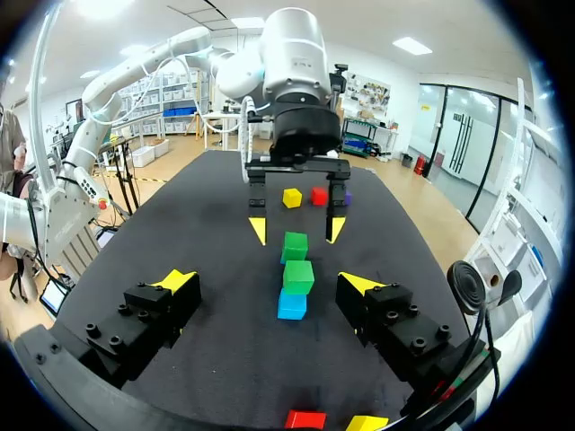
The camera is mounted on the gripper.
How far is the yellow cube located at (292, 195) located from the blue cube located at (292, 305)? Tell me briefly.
255 mm or so.
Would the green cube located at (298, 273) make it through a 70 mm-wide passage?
yes
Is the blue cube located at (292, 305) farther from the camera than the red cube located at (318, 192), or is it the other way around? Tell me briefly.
Looks like the red cube.
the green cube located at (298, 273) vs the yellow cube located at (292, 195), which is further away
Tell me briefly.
The yellow cube is farther.
